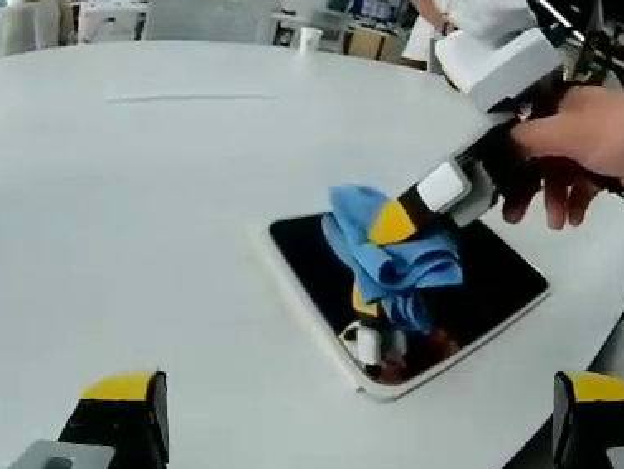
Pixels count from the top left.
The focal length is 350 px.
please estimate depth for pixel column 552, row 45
14.3 centimeters.
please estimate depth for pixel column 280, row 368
19.2 centimeters.
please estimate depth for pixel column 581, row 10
339.0 centimeters.
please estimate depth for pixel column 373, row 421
17.2 centimeters.
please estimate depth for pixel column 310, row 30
105.1 centimeters.
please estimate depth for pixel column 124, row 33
264.4 centimeters.
